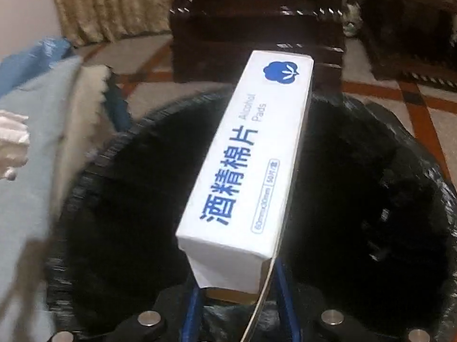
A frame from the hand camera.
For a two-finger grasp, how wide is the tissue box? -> Approx. 3.2 cm.
